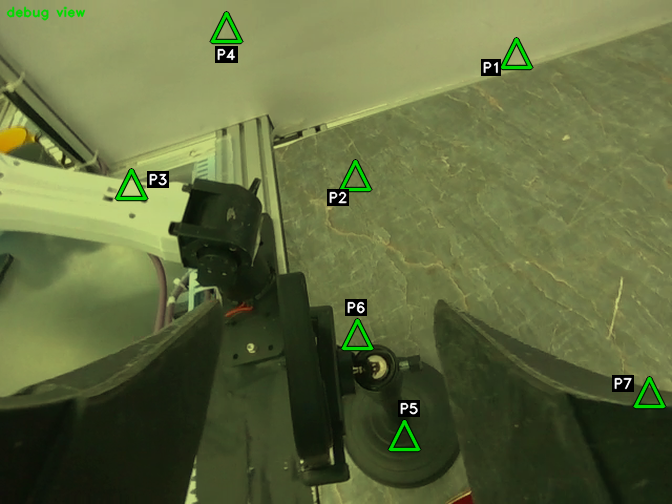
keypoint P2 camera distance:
56 cm
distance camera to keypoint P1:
64 cm
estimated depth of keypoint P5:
36 cm
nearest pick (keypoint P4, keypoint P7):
keypoint P7
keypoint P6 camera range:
43 cm
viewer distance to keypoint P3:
38 cm
